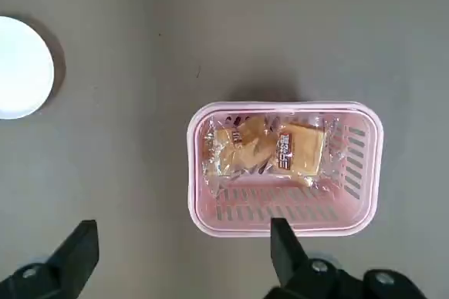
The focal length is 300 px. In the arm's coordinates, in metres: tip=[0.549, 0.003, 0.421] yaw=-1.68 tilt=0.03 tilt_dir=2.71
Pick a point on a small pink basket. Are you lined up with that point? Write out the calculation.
Small pink basket: pixel (285, 169)
Where the gripper would land: (199, 128)
Gap right in the image ≈ 0.135 m
Gap up in the image ≈ -0.073 m
Image right, in the arm's axes = (cos(yaw), sin(yaw)) = (cos(-1.68), sin(-1.68)) = (-0.109, -0.994)
Image up, in the arm's axes = (-sin(yaw), cos(yaw)) = (0.994, -0.109)
Move = gap right × image right + gap up × image up = 0.135 × (-0.109, -0.994) + (-0.073) × (0.994, -0.109) = (-0.087, -0.126) m
Goal = tip + move = (0.549, 0.003) + (-0.087, -0.126) = (0.462, -0.123) m
Distance to move = √((-0.087)² + (-0.126)²) = 0.153 m
Lined up (within 0.02 m)? 0.153 ≥ 0.02, so no
